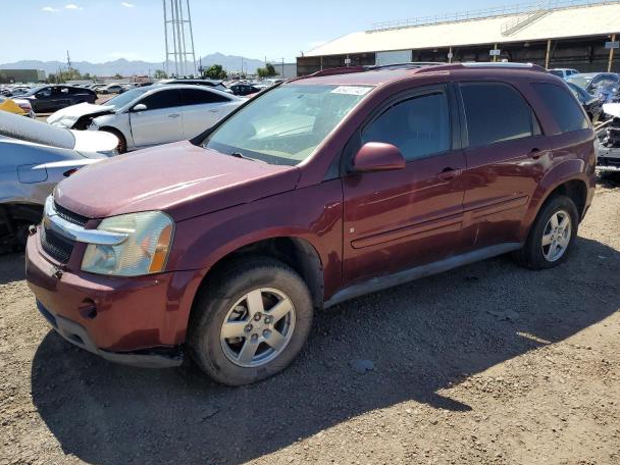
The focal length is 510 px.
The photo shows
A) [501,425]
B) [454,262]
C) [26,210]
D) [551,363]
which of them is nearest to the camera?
[501,425]

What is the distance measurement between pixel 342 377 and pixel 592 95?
1747cm

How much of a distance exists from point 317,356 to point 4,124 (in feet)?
12.9

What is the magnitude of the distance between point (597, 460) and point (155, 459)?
2.17m

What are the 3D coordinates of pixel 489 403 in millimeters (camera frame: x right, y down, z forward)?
(1027, 975, 2899)

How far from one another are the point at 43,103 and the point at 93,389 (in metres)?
25.8

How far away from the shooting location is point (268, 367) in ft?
10.0

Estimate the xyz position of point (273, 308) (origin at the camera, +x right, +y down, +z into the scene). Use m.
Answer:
(-0.21, 0.45, 3.00)

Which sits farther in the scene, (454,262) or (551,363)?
(454,262)

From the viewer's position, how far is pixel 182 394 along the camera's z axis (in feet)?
9.70

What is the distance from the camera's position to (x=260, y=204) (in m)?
2.85

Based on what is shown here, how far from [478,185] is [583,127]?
1.67 meters

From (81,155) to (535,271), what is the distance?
4.55m

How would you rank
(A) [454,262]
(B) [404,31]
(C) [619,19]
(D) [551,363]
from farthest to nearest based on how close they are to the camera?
(B) [404,31], (C) [619,19], (A) [454,262], (D) [551,363]

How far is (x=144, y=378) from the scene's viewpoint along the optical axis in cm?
310

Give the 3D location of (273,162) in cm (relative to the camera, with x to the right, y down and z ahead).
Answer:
(-23, -44, 321)

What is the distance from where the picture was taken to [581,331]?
369 centimetres

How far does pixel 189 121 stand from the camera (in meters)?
10.9

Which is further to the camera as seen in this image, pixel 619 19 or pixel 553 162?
pixel 619 19

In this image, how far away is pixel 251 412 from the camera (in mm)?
2808

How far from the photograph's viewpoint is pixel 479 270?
4.78m

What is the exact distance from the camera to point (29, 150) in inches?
188

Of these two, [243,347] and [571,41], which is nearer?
[243,347]
